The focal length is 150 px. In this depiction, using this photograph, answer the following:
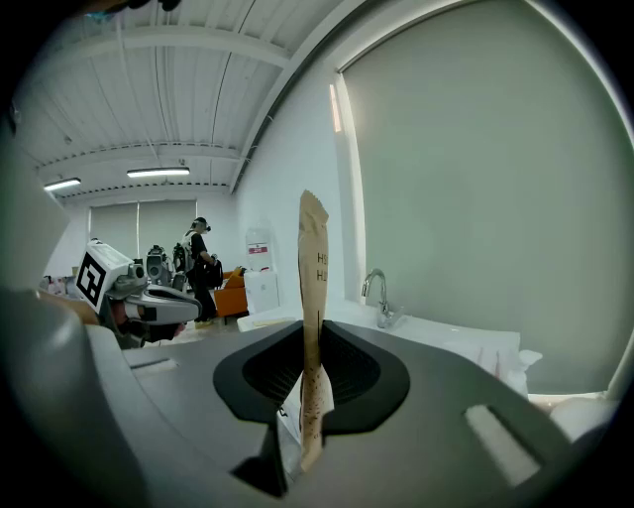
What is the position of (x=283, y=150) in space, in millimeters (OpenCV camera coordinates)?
(-323, -934, 1240)

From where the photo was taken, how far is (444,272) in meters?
0.526

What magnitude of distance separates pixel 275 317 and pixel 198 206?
4.135 meters

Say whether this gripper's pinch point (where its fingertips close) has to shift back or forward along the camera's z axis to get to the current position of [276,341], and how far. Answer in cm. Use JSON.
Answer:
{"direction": "back", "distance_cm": 3.4}

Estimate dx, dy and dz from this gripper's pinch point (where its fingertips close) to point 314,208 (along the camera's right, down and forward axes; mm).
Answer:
(4, -85, 7)

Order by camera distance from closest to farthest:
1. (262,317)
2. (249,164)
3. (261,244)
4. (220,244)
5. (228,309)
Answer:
(262,317), (261,244), (228,309), (249,164), (220,244)

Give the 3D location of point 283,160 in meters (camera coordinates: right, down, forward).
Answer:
(-0.316, -0.823, 1.240)

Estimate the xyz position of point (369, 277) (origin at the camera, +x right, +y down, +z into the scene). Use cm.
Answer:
(16.5, 8.9, 47.0)

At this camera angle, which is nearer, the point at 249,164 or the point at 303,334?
the point at 303,334

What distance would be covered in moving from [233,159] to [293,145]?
1878 mm

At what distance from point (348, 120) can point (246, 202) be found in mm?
2284

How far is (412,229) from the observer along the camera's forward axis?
628 mm

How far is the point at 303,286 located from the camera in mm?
103

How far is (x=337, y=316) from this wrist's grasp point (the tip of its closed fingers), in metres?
0.674

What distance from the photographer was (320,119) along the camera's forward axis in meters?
0.809

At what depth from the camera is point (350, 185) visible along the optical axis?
0.802 metres

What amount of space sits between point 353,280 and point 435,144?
790 millimetres

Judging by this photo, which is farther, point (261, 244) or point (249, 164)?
point (249, 164)

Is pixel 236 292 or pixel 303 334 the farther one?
pixel 236 292

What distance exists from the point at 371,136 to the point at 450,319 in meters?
1.026

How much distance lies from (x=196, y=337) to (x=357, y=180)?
2453 millimetres

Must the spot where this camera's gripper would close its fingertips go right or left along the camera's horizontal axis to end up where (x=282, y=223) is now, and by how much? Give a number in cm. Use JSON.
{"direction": "left", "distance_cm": 31.1}

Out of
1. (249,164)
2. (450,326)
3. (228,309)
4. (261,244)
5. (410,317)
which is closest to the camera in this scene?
(450,326)

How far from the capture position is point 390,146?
648mm

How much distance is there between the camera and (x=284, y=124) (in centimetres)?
121.4

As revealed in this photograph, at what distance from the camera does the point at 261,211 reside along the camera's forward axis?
1812 millimetres

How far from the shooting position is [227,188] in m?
3.629
